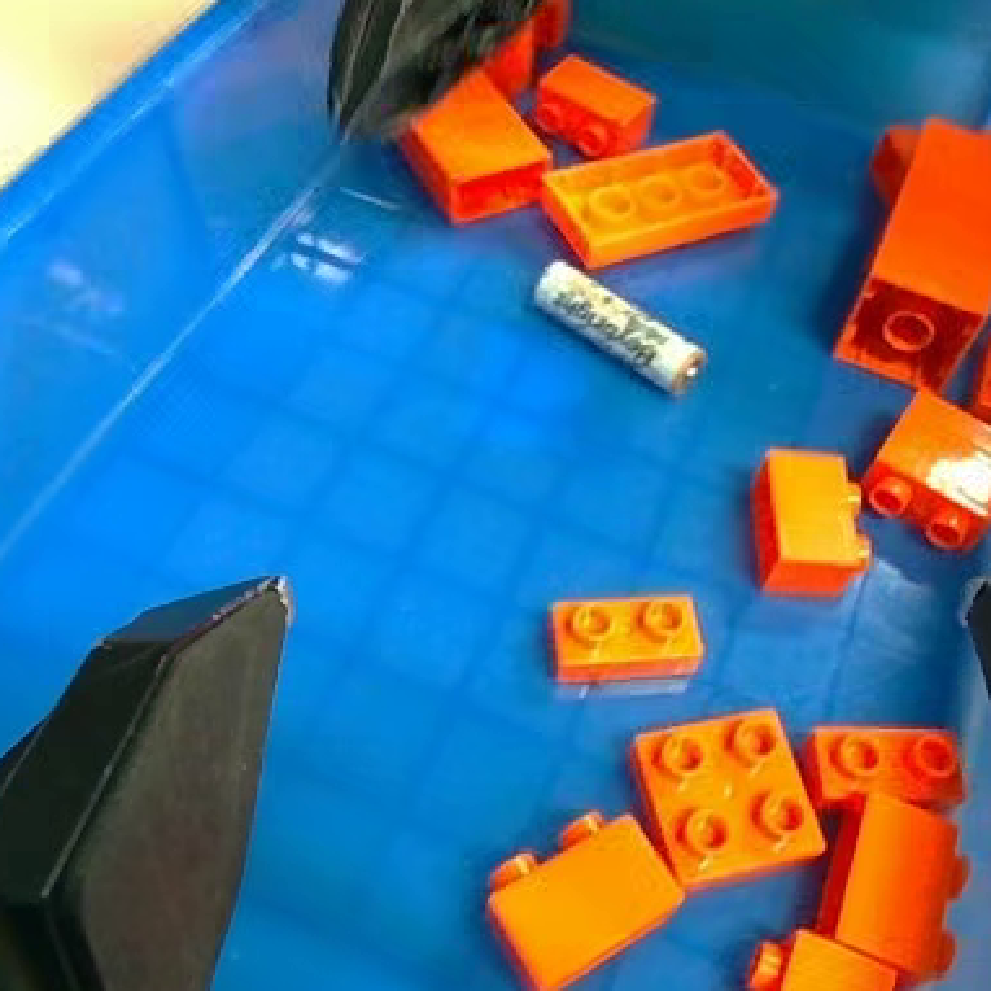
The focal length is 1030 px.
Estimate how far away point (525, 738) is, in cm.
19.8
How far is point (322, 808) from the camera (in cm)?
18.6
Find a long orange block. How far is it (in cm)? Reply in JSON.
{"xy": [678, 195], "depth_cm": 27.3}
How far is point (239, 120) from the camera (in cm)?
23.3
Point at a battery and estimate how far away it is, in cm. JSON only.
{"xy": [613, 325], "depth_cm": 24.7}
